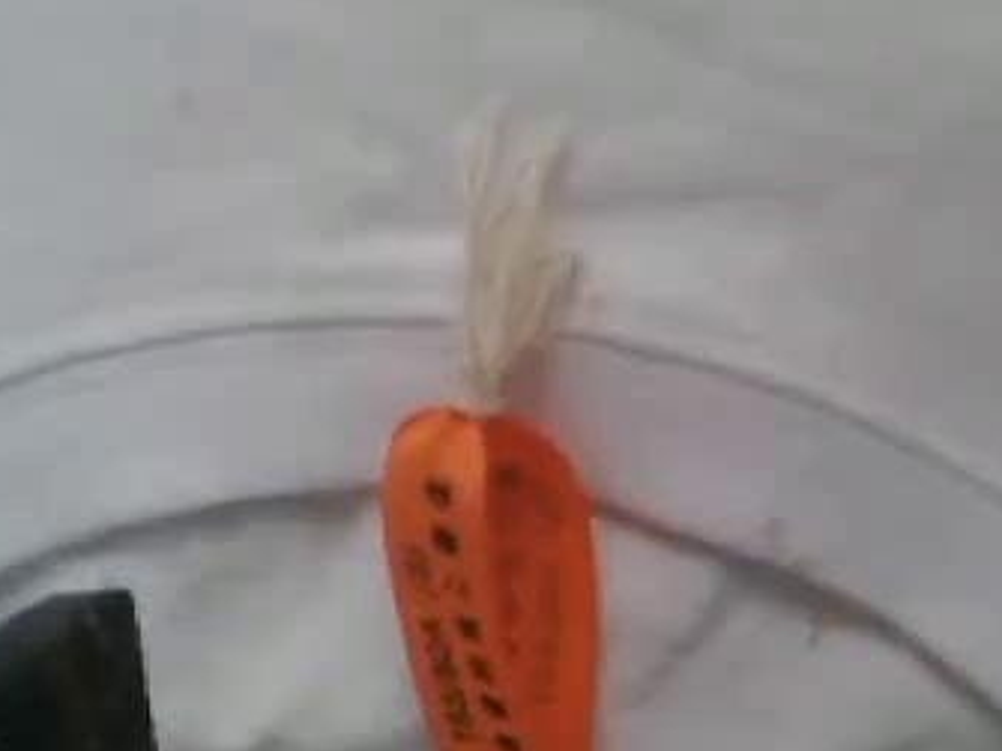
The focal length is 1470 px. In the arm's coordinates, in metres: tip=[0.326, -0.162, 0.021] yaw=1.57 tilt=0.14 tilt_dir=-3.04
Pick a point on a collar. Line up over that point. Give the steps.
Collar: pixel (758, 468)
Spot straight below the gripper: (741, 542)
Gap right in the picture: about 0.002 m
Gap up in the picture: about 0.008 m
Picture right, in the arm's axes = (cos(yaw), sin(yaw)) = (cos(1.57), sin(1.57)) = (0.001, 1.000)
Picture up, in the arm's axes = (-sin(yaw), cos(yaw)) = (-1.000, 0.001)
Move = gap right * picture right + gap up * picture up = 0.002 * (0.001, 1.000) + 0.008 * (-1.000, 0.001) = (-0.008, 0.002) m
New position = tip + move = (0.326, -0.162) + (-0.008, 0.002) = (0.318, -0.160) m
Length of the move = sqrt((-0.008)^2 + 0.002^2) = 0.008 m
Lined up to begin with (within 0.02 m)? 0.008 < 0.02, so yes
